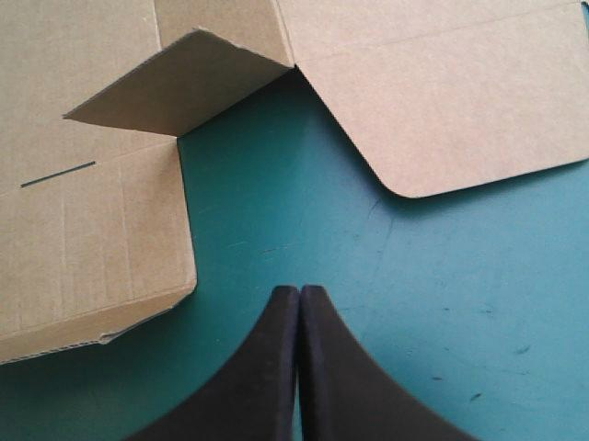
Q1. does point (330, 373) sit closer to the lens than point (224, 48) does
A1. Yes

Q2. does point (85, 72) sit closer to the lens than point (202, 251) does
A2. No

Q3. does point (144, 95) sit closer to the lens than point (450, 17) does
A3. Yes

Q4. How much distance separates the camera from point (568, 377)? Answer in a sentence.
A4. Along the camera's viewing axis, point (568, 377) is 19.9 centimetres out.

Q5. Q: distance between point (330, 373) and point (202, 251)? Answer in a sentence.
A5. In the real scene, point (330, 373) and point (202, 251) are separated by 19.1 centimetres, point to point.

